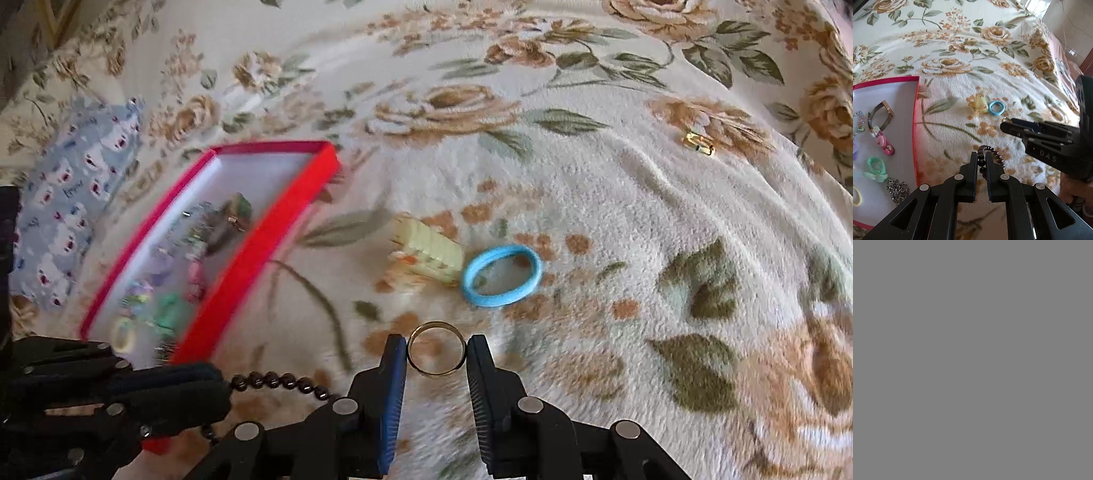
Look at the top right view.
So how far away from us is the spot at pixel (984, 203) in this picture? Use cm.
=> The camera is separated from the spot at pixel (984, 203) by 12.5 cm.
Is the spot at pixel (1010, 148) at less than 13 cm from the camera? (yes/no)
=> no
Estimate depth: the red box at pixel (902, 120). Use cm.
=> Relative to the camera, the red box at pixel (902, 120) sits at a depth of 17.9 cm.
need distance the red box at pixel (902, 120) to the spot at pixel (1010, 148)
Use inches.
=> The estimated distance from the spot at pixel (1010, 148) to the red box at pixel (902, 120) is 8.0 in.
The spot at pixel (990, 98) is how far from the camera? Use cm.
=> Along the camera's viewing axis, the spot at pixel (990, 98) is 26.5 cm out.
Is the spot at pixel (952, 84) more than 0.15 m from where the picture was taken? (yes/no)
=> yes
